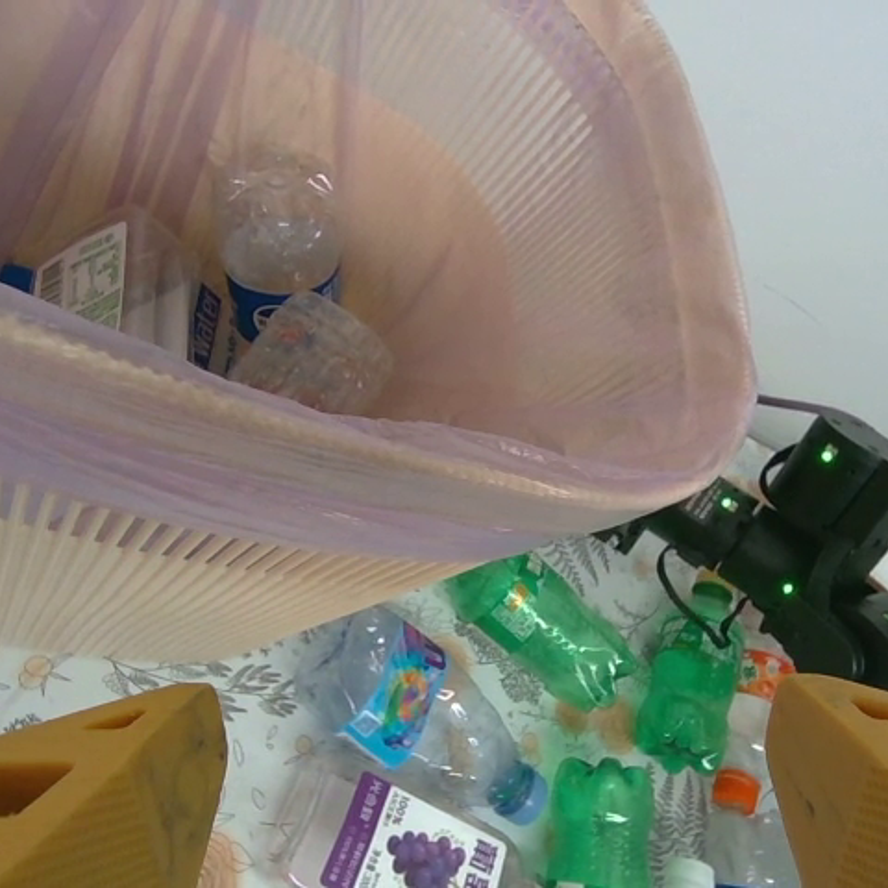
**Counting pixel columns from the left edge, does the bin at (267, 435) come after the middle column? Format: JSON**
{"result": "no"}

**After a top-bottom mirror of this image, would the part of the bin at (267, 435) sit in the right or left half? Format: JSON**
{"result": "left"}

